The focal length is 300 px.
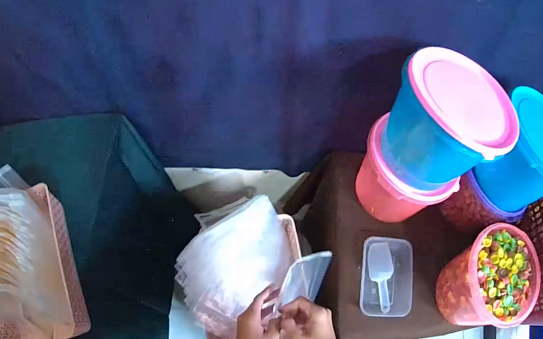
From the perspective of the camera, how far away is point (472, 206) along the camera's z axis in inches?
21.35

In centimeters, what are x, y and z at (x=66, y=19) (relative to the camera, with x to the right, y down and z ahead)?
(-38.7, -29.6, 42.1)

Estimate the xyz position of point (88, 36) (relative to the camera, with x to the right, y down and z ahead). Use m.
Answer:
(-0.349, -0.264, 0.458)

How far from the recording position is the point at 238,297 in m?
0.62

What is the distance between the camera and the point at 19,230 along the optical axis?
0.35 metres

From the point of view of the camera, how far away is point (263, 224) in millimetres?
671

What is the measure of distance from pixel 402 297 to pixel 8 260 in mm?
745

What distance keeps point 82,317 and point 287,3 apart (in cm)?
64.5

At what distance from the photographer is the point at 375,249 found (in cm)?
60.6

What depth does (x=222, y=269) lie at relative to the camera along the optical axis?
62.4 centimetres

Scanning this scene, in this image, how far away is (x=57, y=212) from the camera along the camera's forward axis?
1.611 ft

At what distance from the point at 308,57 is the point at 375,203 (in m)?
0.37

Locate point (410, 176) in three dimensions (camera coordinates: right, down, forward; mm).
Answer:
(251, 11, 497)

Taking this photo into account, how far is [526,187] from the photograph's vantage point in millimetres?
457

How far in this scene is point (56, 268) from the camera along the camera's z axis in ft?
1.26
